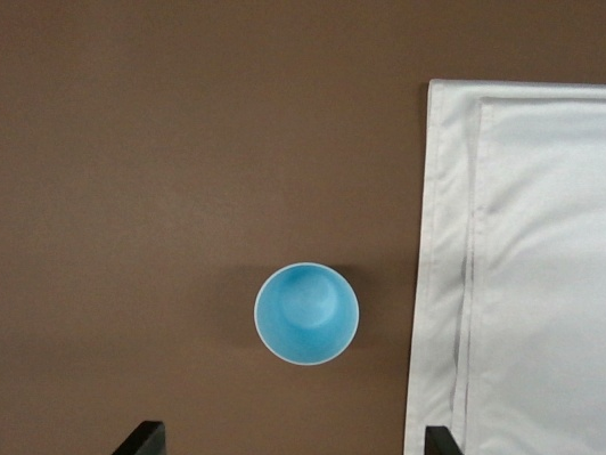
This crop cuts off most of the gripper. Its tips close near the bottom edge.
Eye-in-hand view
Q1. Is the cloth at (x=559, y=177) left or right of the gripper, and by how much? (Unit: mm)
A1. 225 right

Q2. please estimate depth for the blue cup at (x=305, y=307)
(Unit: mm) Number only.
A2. 407

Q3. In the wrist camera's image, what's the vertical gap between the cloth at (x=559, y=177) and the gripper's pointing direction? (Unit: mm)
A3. 133 up

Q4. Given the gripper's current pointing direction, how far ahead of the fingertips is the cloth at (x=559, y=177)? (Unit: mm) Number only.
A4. 249

